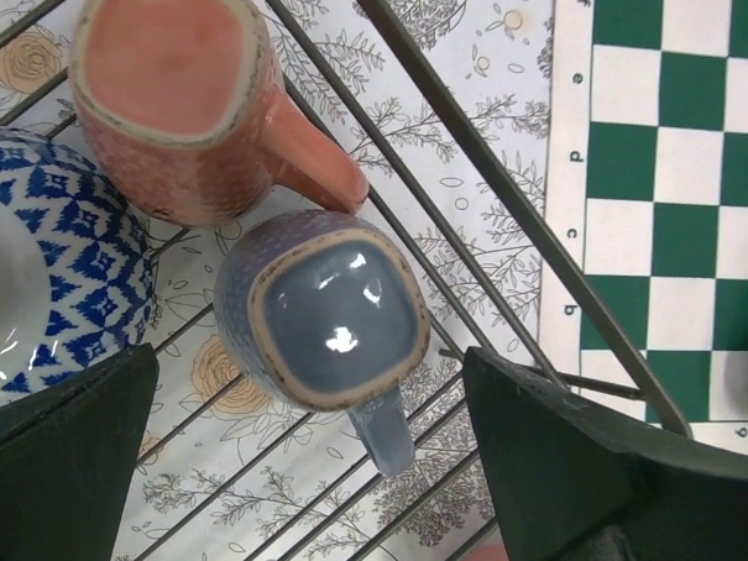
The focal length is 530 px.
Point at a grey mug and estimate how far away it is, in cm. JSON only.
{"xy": [323, 323], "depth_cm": 13.0}
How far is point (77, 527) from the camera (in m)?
0.101
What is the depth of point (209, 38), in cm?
12.3
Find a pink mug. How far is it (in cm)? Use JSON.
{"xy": [199, 131], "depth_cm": 12.5}
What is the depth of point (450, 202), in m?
0.250
